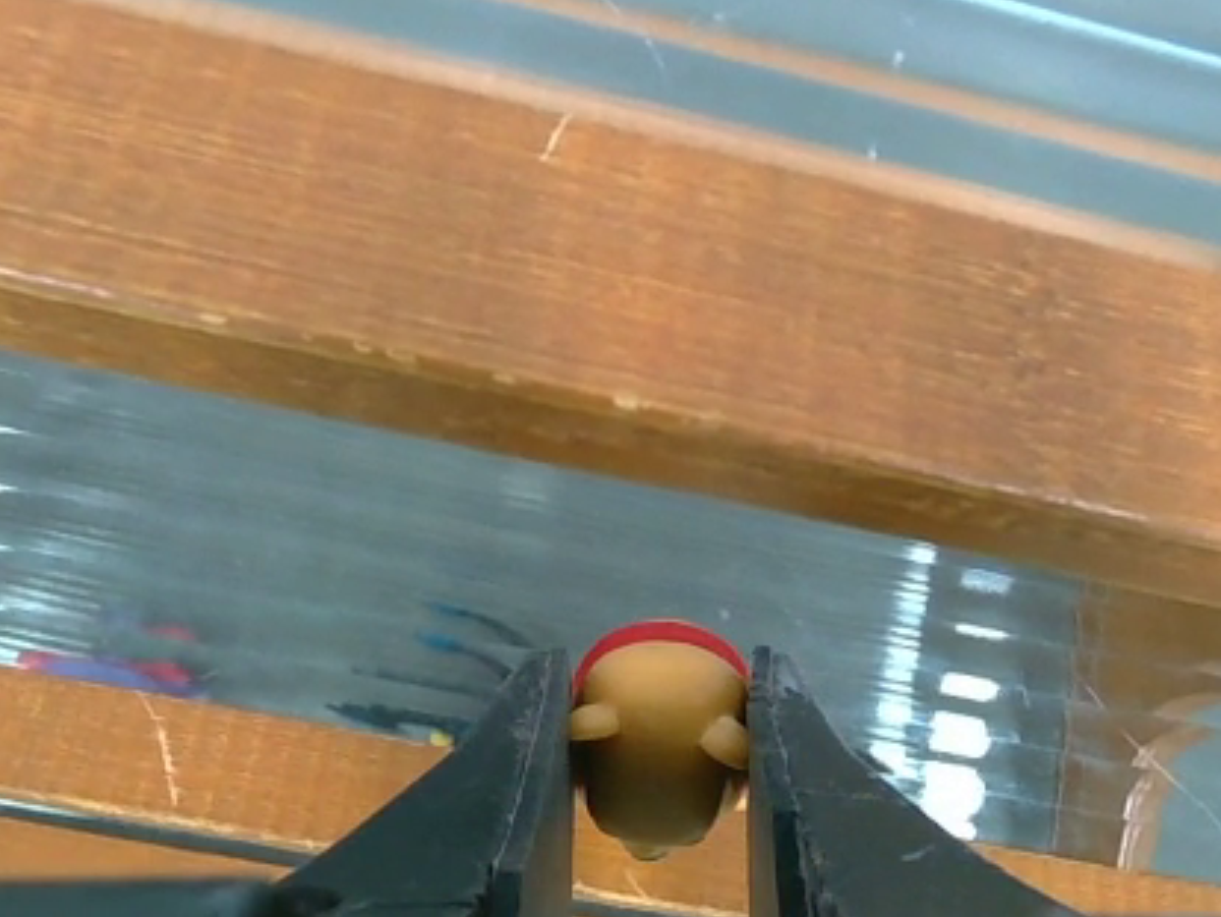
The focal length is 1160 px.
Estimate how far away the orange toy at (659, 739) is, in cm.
13.3
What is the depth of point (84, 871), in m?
0.301
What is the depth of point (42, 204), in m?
0.063
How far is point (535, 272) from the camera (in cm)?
6.7
